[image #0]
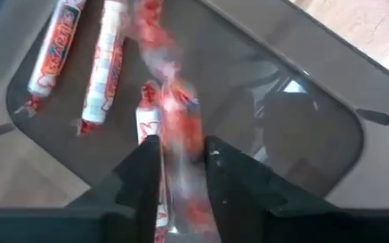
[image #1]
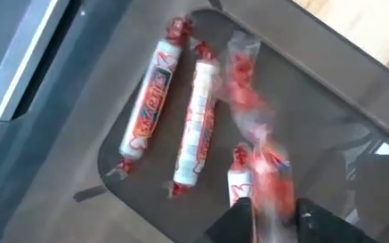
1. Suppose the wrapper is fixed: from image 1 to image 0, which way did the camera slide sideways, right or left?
right
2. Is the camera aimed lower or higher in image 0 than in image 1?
lower
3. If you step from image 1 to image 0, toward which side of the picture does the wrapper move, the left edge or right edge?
left edge
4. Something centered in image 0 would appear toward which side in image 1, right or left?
right
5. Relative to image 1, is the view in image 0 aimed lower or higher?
lower
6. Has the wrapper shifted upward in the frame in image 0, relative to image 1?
yes
